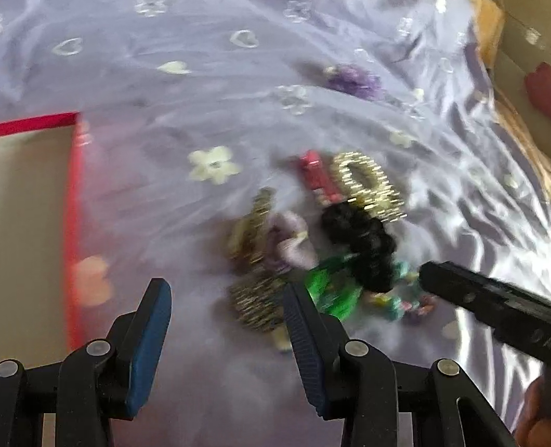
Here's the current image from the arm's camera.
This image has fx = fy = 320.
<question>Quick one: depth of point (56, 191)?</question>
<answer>That's 21.0 cm.</answer>
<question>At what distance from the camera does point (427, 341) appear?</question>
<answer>20.9 cm, roughly.</answer>
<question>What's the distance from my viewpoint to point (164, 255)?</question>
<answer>Around 21.1 cm.</answer>
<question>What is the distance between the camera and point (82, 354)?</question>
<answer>The camera is 6.8 cm from point (82, 354).</answer>
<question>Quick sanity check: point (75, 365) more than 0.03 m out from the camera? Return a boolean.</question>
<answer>true</answer>
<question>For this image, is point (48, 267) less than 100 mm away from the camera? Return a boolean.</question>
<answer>false</answer>
